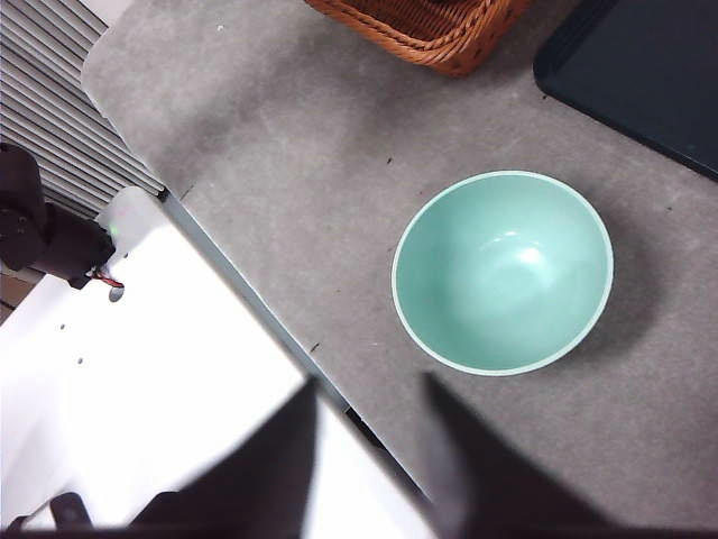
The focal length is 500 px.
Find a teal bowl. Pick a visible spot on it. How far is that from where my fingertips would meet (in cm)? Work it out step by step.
Where the fingertips would meet: pixel (371, 389), depth ~ 12.3 cm
Teal bowl: pixel (502, 270), depth ~ 33.3 cm
Ahead = object depth - fingertip depth = 33.3 - 12.3 = 21.0 cm
Right of the fingertips ~ 8.7 cm
Down from the fingertips ~ -2.8 cm
Straight-line distance = sqrt(ahead**2 + right**2 + down**2) = sqrt(21.0**2 + 8.7**2 + (-2.8)**2) = 22.9 cm
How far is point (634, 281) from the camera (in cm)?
30.0
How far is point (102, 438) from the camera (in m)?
0.427
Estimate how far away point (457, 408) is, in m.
0.101
